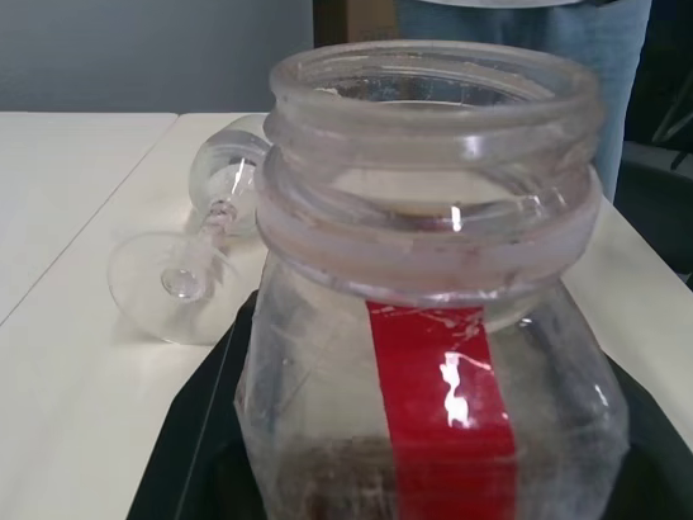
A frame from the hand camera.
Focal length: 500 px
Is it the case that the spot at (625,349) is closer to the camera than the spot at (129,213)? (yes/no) yes
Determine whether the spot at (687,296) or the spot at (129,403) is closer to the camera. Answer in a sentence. In the depth comparison of the spot at (687,296) and the spot at (129,403), the closer one is the spot at (129,403).
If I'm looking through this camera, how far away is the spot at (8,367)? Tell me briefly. The spot at (8,367) sits 9.9 in from the camera.
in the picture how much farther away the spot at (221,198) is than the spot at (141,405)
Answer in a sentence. Taking the spot at (141,405) as the reference, the spot at (221,198) is farther away by 3.1 in.
